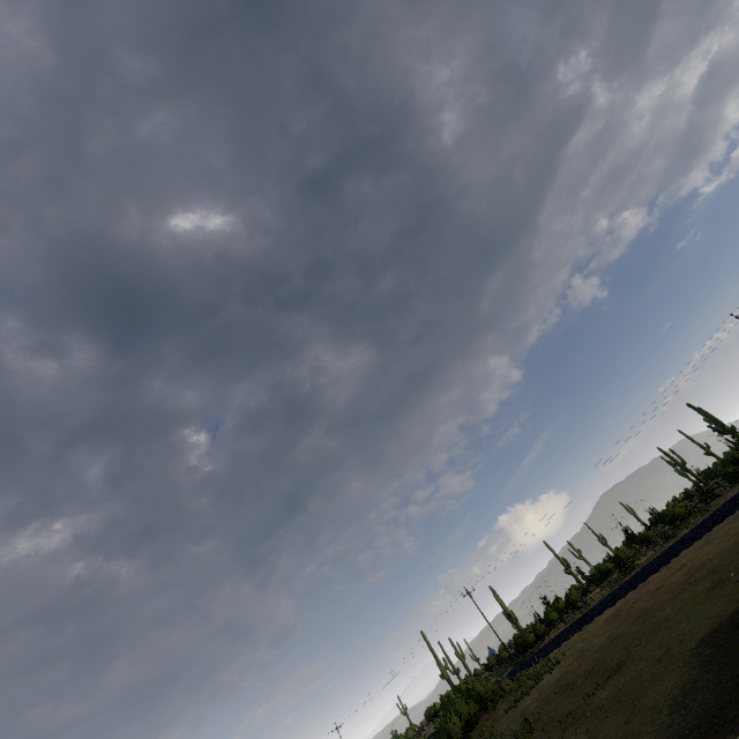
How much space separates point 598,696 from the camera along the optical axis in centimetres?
1210

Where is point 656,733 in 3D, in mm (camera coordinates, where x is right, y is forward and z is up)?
(5876, 7566, -7460)

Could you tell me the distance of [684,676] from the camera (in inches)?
348

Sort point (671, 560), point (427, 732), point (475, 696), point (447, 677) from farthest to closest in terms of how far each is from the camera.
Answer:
point (447, 677)
point (427, 732)
point (475, 696)
point (671, 560)

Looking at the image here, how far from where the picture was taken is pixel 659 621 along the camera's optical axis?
45.5 feet

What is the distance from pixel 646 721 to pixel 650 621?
8.38 meters

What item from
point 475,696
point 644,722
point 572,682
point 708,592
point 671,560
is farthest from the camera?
point 475,696

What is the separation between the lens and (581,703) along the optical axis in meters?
12.9

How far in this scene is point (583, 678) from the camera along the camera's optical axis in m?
15.4

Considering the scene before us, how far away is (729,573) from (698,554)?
7.09m

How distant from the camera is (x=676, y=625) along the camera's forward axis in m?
12.4

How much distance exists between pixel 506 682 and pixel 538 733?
12.8 m

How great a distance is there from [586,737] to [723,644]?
183 inches

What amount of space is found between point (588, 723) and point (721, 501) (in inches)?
1035

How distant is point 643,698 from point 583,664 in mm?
9711

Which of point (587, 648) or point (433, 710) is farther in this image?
point (433, 710)

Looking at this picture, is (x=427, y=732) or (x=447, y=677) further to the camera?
(x=447, y=677)

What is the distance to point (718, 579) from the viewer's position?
13047mm

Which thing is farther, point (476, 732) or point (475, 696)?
point (475, 696)

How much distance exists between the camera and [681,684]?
8531 millimetres

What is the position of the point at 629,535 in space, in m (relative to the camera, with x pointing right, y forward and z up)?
(41.88, 59.44, -26.65)

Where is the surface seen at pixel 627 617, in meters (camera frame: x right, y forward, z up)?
(12.90, 18.47, -12.38)

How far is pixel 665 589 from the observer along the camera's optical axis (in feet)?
56.8
